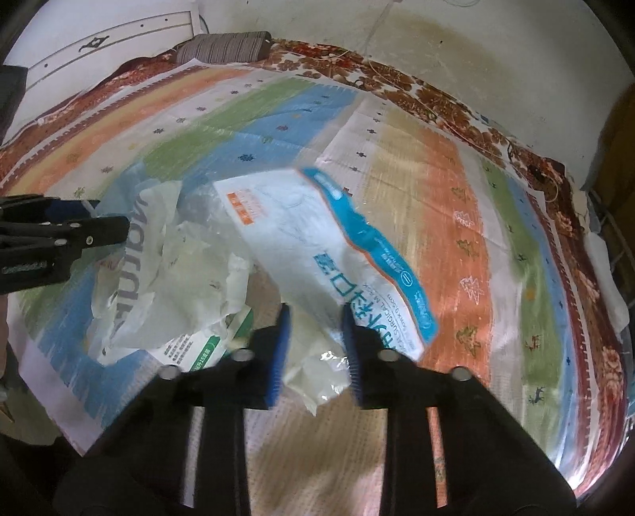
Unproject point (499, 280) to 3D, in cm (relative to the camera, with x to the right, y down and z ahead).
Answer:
(26.2, 4.2, 27.3)

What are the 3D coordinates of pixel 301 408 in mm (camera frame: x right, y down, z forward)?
(-10, 113, 149)

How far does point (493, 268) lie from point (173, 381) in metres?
0.38

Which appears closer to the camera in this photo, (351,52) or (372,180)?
(372,180)

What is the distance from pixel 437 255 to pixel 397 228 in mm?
61

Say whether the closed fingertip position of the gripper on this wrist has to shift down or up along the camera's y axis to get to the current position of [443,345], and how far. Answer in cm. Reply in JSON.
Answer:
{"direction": "down", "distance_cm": 5.7}

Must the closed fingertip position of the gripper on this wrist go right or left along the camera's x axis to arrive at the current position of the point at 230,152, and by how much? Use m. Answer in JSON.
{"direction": "left", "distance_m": 0.121}

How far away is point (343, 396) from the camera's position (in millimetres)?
161

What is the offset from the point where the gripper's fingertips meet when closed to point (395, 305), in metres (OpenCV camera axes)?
(0.042, -0.007, -0.006)

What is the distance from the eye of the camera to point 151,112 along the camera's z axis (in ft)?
1.20

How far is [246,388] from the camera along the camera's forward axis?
6.4 centimetres

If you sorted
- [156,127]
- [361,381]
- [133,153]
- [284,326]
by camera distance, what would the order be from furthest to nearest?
[156,127] > [133,153] > [284,326] > [361,381]

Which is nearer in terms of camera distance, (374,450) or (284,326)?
(284,326)

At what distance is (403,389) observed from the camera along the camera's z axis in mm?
59

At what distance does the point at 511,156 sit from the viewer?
1.987ft

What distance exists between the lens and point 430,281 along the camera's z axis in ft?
0.81

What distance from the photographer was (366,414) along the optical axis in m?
0.15

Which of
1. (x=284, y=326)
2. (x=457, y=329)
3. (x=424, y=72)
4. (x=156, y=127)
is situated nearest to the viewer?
(x=284, y=326)

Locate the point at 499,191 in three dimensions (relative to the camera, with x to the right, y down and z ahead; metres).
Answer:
(0.459, -0.148, 0.464)

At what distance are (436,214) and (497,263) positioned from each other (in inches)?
4.97

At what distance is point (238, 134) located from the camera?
350 millimetres

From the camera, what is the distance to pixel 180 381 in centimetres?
6.0

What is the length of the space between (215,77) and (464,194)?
712mm

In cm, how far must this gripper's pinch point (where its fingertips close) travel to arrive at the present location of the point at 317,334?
0.9

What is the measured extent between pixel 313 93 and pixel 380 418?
64.3cm

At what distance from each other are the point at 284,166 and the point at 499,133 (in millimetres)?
849

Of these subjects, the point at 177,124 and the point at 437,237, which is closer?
the point at 437,237
